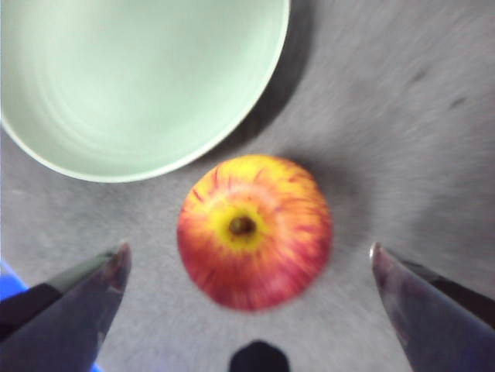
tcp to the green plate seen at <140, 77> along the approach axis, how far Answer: 12.7 centimetres
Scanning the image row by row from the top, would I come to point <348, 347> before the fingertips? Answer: no
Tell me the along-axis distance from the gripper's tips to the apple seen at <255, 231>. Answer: 1.2 centimetres
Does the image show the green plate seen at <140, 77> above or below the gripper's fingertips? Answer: above
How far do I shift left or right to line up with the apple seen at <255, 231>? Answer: 0.1 centimetres right
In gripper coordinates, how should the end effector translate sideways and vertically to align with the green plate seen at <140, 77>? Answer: 7.5 centimetres left and 5.4 centimetres up
